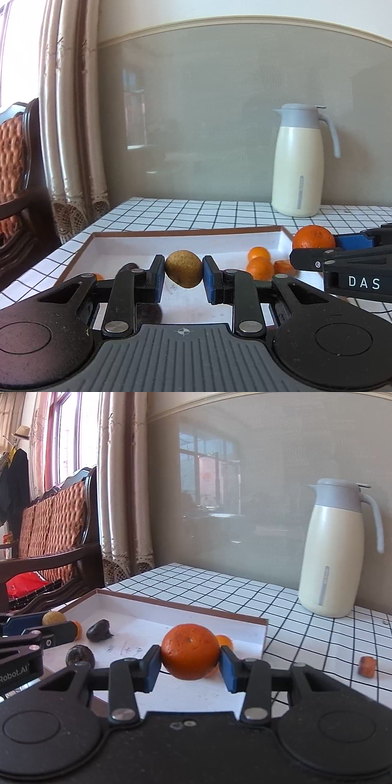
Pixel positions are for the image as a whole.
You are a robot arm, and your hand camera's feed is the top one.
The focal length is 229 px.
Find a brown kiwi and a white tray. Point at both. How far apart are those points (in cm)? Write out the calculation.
Brown kiwi: at (184, 269), depth ≈ 13.5 cm
White tray: at (184, 233), depth ≈ 37.6 cm
Difference in the image plane ≈ 0.7 cm
Depth difference = 37.6 − 13.5 = 24.1 cm
Straight-line distance = √(difference in the image plane² + depth difference²) = √(0.7² + 24.1²) = 24.1 cm
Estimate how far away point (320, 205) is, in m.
0.575
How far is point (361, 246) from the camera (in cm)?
15.3
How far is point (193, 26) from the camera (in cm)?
53.9
